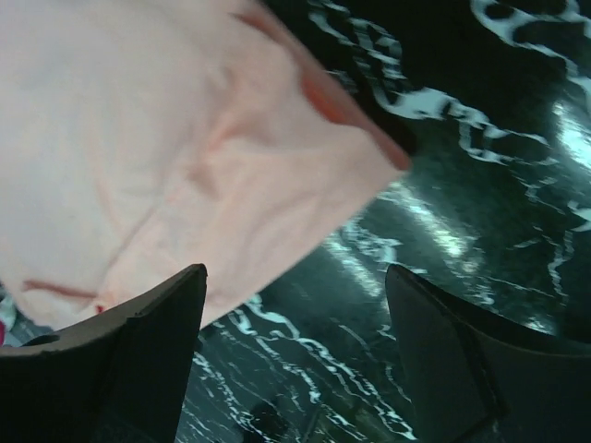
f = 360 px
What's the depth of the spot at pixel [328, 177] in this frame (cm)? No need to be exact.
~22 cm
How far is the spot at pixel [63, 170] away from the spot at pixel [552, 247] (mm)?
~402 mm
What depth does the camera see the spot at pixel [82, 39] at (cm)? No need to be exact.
~25 cm
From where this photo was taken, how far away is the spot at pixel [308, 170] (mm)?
~227 mm
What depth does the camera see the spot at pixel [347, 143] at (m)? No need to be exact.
~0.20 m
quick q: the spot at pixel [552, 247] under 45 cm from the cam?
yep
